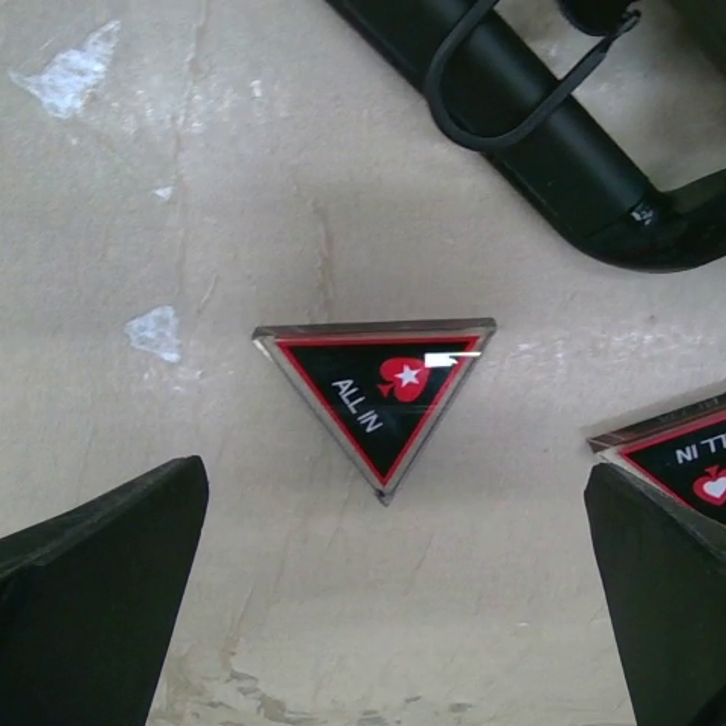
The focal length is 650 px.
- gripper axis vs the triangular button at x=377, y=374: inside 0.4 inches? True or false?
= False.
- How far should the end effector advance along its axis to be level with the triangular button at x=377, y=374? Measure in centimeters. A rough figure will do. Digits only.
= 5
